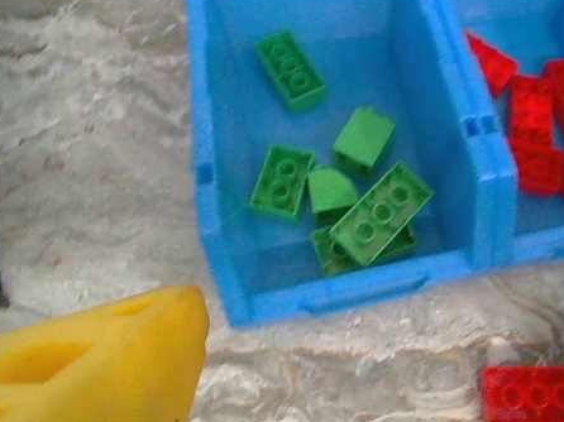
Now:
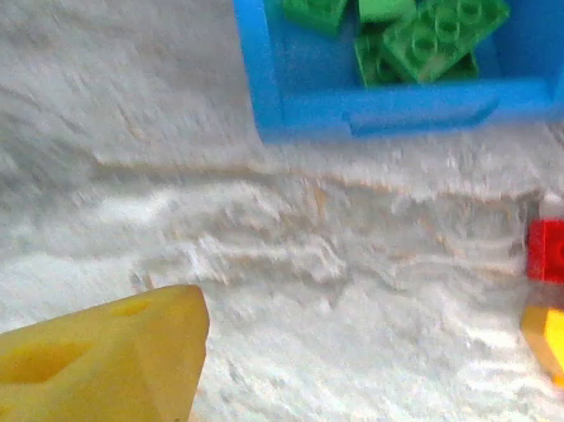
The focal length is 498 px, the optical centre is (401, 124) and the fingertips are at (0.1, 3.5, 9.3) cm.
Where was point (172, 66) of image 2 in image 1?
[163, 266]
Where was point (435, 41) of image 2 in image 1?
[373, 224]
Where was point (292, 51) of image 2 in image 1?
[262, 242]
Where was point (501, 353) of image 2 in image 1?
out of view
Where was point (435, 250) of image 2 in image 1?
[398, 406]
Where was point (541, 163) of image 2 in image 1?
[485, 310]
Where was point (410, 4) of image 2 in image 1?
[353, 192]
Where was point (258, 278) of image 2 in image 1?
out of view
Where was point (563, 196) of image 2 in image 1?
[507, 338]
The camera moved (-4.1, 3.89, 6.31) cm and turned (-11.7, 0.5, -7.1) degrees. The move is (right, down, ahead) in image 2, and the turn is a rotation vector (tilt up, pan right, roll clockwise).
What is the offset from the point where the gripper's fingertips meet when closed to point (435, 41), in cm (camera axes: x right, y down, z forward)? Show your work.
In image 1: (373, 224)
Lens distortion: small
Corrected for the turn = (373, 224) rotated by (11.7, -0.5, 7.1) degrees = (364, 117)
Parallax in y = 117 - 41 = 76 px
Pixels from centre = 117 - 124 = -7 px
Depth = (focal length * move down - pixels from centre * move ahead) / parallax = (498 * 3.89 - (-7) * 6.31) / 76 = (1937.22 - (-44.17)) / 76 = 1981.39 / 76 = 26.1 cm
Right of the camera = (x - centre x) * depth / focal length = (435 - 401) * 26.1 / 498 = 1.8 cm
Down from the camera = (y - centre y) * depth / focal length = (41 - 124) * 26.1 / 498 = -4.4 cm
Offset = (right, down, depth) - fingertips = (1.8, -4.4, 26.1) - (0.1, 3.5, 9.3) = (1.7, -7.9, 16.8) cm
Would closing now pinch that exact spot? no
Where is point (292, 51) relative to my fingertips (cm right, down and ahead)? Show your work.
In image 1: (262, 242)
Lens distortion: small
Corrected for the turn = (262, 242) rotated by (11.7, -0.5, 7.1) degrees = (254, 121)
Parallax in y = 121 - 51 = 70 px
Pixels from centre = 121 - 124 = -3 px
Depth = (focal length * move down - pixels from centre * move ahead) / parallax = (498 * 3.89 - (-3) * 6.31) / 70 = (1937.22 - (-18.93)) / 70 = 1956.15 / 70 = 27.9 cm
Right of the camera = (x - centre x) * depth / focal length = (292 - 401) * 27.9 / 498 = -6.1 cm
Down from the camera = (y - centre y) * depth / focal length = (51 - 124) * 27.9 / 498 = -4.1 cm
Offset = (right, down, depth) - fingertips = (-6.1, -4.1, 27.9) - (0.1, 3.5, 9.3) = (-6.2, -7.6, 18.6) cm
Would closing now pinch that exact spot? no
